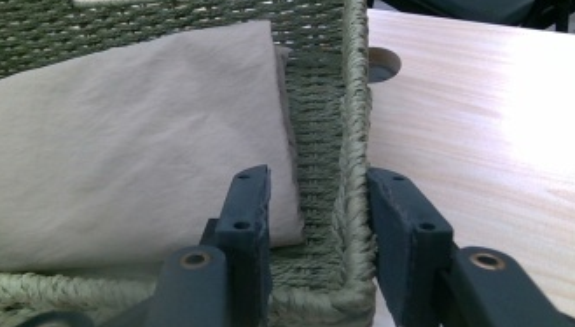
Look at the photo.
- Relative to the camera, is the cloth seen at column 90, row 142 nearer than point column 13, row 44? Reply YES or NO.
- YES
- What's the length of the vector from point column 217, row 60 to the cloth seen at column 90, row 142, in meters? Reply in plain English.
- The 3D distance between point column 217, row 60 and the cloth seen at column 90, row 142 comes to 0.095 m.
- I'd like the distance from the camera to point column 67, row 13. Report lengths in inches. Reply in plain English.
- In this image, the depth of point column 67, row 13 is roughly 12.7 in.
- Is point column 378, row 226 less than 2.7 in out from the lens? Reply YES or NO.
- NO
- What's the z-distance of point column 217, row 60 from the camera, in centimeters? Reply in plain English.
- The distance from the camera to point column 217, row 60 is 25.1 cm.
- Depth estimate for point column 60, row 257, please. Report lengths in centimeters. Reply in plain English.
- Measured from the camera, point column 60, row 257 is 21.7 cm away.
